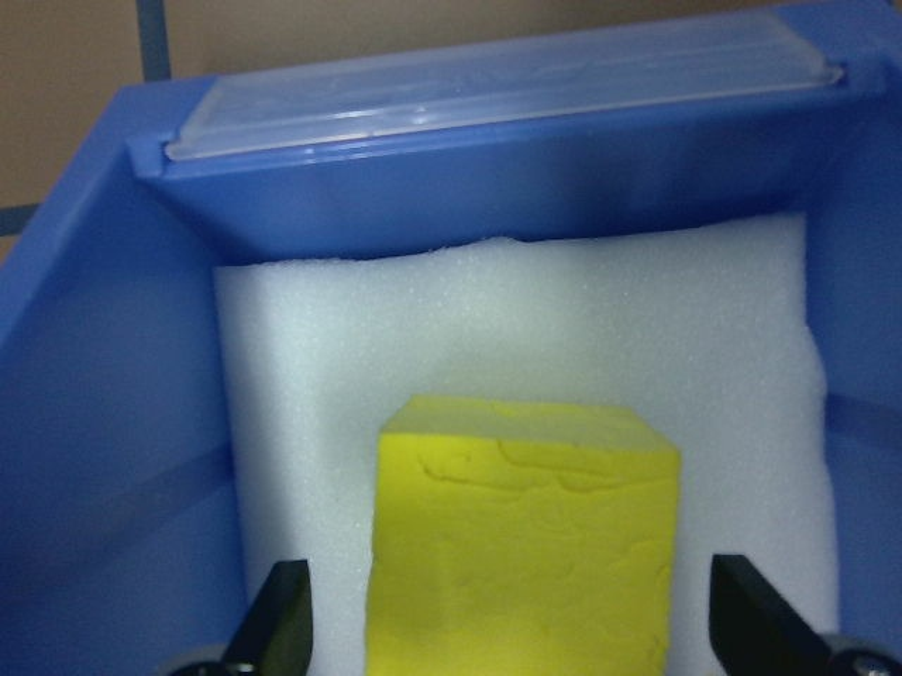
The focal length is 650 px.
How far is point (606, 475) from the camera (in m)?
0.13
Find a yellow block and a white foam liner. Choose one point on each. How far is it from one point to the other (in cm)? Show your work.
Yellow block: pixel (519, 542), depth ≈ 12.8 cm
White foam liner: pixel (536, 326), depth ≈ 18.8 cm
Offset across the image ≈ 4.5 cm
Depth offset = 18.8 − 12.8 = 6.0 cm
Total distance = √(offset across the image² + depth offset²) = √(4.5² + 6.0²) = 7.5 cm
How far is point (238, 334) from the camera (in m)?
0.19
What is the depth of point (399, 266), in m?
0.19
